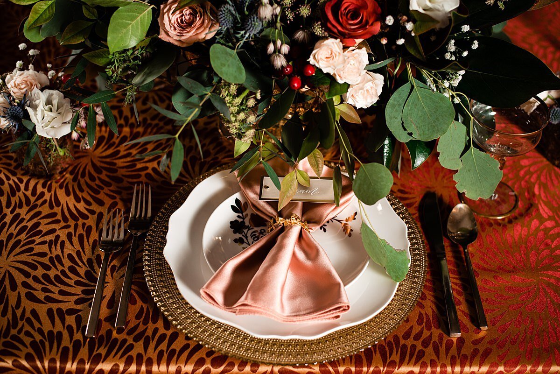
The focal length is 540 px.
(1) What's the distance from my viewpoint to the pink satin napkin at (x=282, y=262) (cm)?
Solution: 59.0 cm
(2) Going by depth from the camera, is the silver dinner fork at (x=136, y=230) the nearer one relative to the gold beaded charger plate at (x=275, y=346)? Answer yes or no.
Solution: No
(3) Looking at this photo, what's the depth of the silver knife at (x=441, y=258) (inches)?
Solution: 25.8 in
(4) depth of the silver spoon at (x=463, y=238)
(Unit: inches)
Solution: 26.6 in
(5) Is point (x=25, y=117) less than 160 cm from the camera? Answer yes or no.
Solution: Yes
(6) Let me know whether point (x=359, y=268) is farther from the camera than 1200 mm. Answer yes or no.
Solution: No
